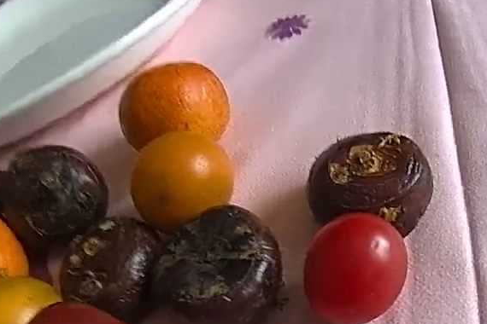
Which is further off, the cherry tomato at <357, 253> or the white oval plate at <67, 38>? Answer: The white oval plate
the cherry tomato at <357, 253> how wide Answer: About 3 centimeters
